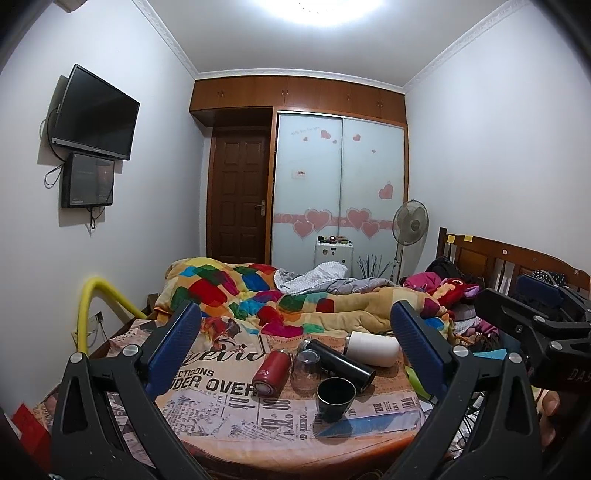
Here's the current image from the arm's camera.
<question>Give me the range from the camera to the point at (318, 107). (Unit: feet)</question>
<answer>I'd say 7.1 feet.</answer>
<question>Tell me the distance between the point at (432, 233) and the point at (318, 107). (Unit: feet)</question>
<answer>Around 5.7 feet, point to point.</answer>
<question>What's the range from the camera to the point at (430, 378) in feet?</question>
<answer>Its depth is about 0.2 feet.</answer>
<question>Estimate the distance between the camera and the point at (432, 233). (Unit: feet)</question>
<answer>Close to 6.1 feet.</answer>
